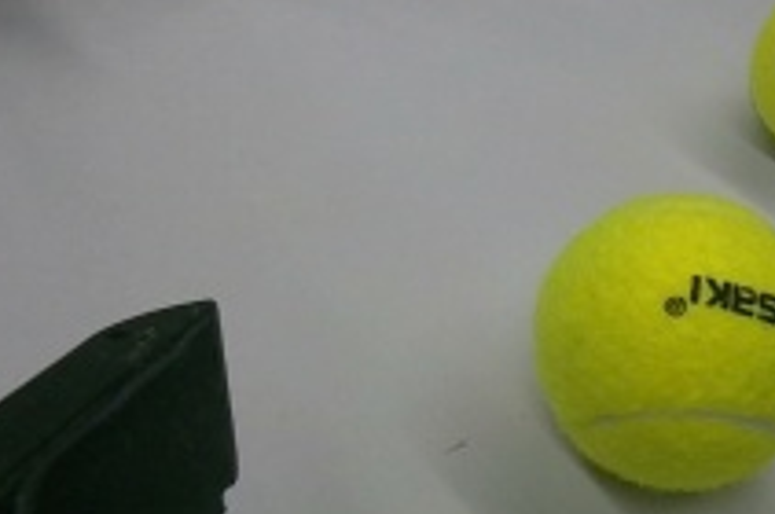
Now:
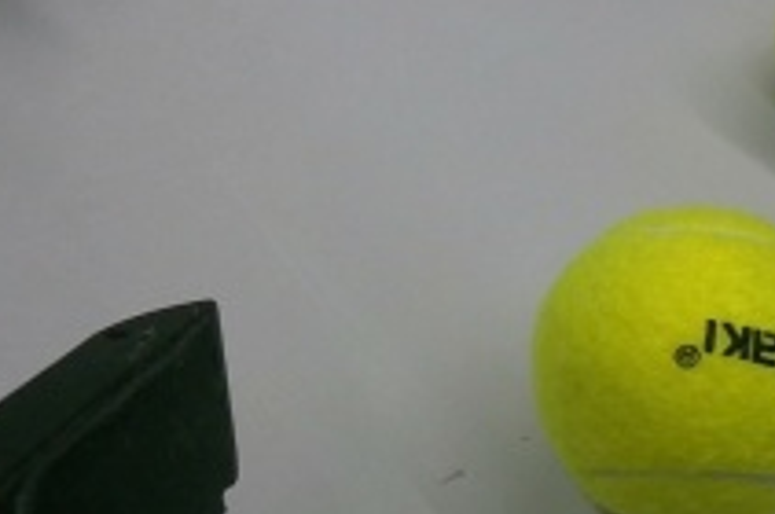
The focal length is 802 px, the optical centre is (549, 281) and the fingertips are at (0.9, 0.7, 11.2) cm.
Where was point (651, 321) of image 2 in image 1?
[644, 277]
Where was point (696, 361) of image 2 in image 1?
[683, 310]
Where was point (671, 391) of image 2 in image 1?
[661, 337]
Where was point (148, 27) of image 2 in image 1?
[173, 59]
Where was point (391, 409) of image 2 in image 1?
[397, 388]
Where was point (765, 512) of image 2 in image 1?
[746, 456]
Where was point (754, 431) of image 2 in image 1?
[735, 372]
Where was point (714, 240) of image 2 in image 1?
[698, 214]
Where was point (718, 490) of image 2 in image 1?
[702, 429]
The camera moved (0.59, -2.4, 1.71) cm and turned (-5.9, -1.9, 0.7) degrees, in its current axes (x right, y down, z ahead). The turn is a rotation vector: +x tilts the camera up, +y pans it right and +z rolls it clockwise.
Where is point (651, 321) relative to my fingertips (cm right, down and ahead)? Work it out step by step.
Match in image 1: (644, 277)
Lens distortion: small
Corrected for the turn = (644, 277) rotated by (5.9, 1.9, -0.7) degrees = (671, 193)
Shift in y = 193 - 321 = -128 px
Pixels from centre = 193 - 281 = -88 px
Depth = (focal length * move down - pixels from centre * move ahead) / shift = (802 * (-2.4) - (-88) * 1.71) / (-128) = (-1924.8 - (-150.48)) / (-128) = -1774.32 / (-128) = 13.9 cm
Right of the camera = (x - centre x) * depth / focal length = (651 - 549) * 13.9 / 802 = 1.8 cm
Down from the camera = (y - centre y) * depth / focal length = (321 - 281) * 13.9 / 802 = 0.7 cm
From the fingertips = (right, down, depth) - fingertips = (1.8, 0.7, 13.9) - (0.9, 0.7, 11.2) = (0.9, 0.0, 2.7) cm
Between the fingers? no
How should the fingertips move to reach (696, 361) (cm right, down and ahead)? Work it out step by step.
Match in image 1: (683, 310)
Lens distortion: small
Corrected for the turn = (683, 310) rotated by (5.9, 1.9, -0.7) degrees = (711, 225)
Shift in y = 225 - 361 = -136 px
Pixels from centre = 225 - 281 = -56 px
Depth = (focal length * move down - pixels from centre * move ahead) / shift = (802 * (-2.4) - (-56) * 1.71) / (-136) = (-1924.8 - (-95.76)) / (-136) = -1829.04 / (-136) = 13.4 cm
Right of the camera = (x - centre x) * depth / focal length = (696 - 549) * 13.4 / 802 = 2.5 cm
Down from the camera = (y - centre y) * depth / focal length = (361 - 281) * 13.4 / 802 = 1.3 cm
From the fingertips = (right, down, depth) - fingertips = (2.5, 1.3, 13.4) - (0.9, 0.7, 11.2) = (1.6, 0.6, 2.2) cm
Between the fingers? no
